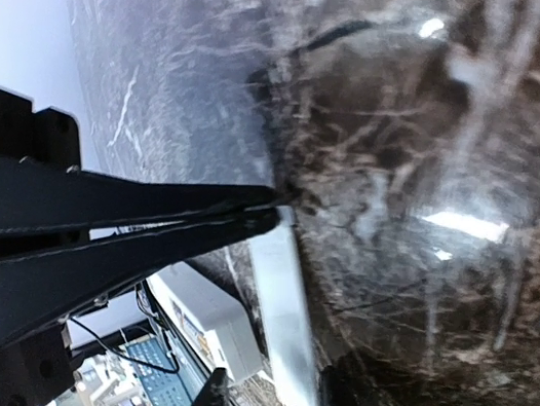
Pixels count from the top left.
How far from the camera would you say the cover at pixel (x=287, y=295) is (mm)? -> About 94 millimeters from the camera.
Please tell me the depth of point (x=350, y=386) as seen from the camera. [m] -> I'd estimate 0.087 meters.
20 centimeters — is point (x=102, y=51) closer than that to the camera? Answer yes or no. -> no
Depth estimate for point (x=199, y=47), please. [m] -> 0.099 meters.
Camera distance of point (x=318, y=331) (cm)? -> It's 9.3 centimeters away.
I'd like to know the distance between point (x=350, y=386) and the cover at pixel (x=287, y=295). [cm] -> 3.2 centimeters
